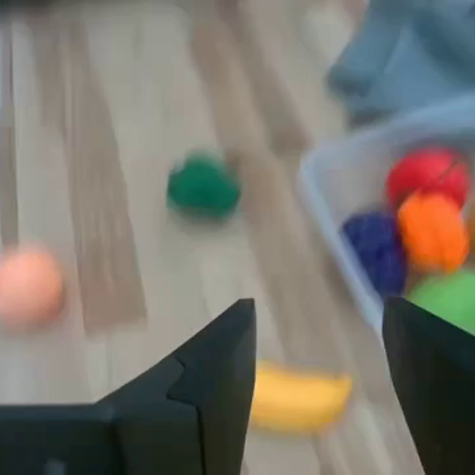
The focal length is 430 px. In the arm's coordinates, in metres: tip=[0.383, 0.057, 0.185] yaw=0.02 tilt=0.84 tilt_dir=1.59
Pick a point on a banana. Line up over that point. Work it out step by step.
Banana: pixel (300, 400)
Where the gripper would land: (297, 399)
Error right in the picture ≈ 0.002 m
Error up in the picture ≈ -0.001 m
Picture right, in the arm's axes = (cos(yaw), sin(yaw)) = (cos(0.02), sin(0.02)) = (1.000, 0.020)
Picture up, in the arm's axes = (-sin(yaw), cos(yaw)) = (-0.020, 1.000)
Move = error right × picture right + error up × picture up = 0.002 × (1.000, 0.020) + (-0.001) × (-0.020, 1.000) = (0.002, -0.001) m
New position = tip + move = (0.383, 0.057) + (0.002, -0.001) = (0.385, 0.056) m
Length of the move = √(0.002² + (-0.001)²) = 0.002 m
Lined up before the move (within 0.02 m)? 0.002 < 0.02, so yes
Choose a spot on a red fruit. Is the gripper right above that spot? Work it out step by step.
Red fruit: pixel (432, 172)
Where the gripper would land: (297, 399)
Error right in the picture ≈ 0.100 m
Error up in the picture ≈ 0.152 m
Picture right, in the arm's axes = (cos(yaw), sin(yaw)) = (cos(0.02), sin(0.02)) = (1.000, 0.020)
Picture up, in the arm's axes = (-sin(yaw), cos(yaw)) = (-0.020, 1.000)
Move = error right × picture right + error up × picture up = 0.100 × (1.000, 0.020) + 0.152 × (-0.020, 1.000) = (0.097, 0.154) m
New position = tip + move = (0.383, 0.057) + (0.097, 0.154) = (0.480, 0.211) m
Length of the move = √(0.097² + 0.154²) = 0.182 m
Lined up (within 0.02 m)? 0.182 ≥ 0.02, so no
